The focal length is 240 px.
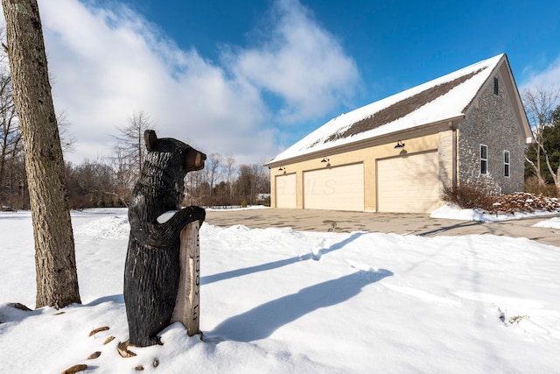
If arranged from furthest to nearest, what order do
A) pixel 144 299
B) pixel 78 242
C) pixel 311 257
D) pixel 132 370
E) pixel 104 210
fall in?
pixel 104 210 > pixel 78 242 > pixel 311 257 > pixel 144 299 > pixel 132 370

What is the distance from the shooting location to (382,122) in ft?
44.0

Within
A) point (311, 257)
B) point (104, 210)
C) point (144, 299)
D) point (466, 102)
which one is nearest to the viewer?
point (144, 299)

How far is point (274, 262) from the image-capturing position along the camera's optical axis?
3812 mm

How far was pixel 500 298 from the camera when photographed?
7.80 feet

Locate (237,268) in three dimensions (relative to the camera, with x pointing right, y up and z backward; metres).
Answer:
(-0.62, -1.19, -3.54)

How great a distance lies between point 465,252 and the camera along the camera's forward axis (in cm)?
395

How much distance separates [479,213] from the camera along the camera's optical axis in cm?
881

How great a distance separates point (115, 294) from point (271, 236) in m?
3.20

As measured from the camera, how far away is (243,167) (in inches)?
1510

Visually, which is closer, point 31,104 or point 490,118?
point 31,104

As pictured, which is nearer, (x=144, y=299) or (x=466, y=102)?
(x=144, y=299)

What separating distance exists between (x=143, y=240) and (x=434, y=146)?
11883 mm

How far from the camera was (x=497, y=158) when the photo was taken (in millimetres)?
12367

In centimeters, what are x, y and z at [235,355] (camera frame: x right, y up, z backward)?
(-28, -105, -152)

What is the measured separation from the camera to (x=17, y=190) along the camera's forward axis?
83.6 ft

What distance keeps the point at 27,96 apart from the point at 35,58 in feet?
1.22

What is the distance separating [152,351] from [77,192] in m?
34.4

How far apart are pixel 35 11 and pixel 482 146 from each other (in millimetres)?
15046

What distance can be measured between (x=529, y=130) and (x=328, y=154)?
12.7m

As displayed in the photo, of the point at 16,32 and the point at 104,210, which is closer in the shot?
the point at 16,32

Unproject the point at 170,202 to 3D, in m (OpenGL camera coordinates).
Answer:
(-0.75, -0.11, -1.65)

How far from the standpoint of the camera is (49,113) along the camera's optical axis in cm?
229
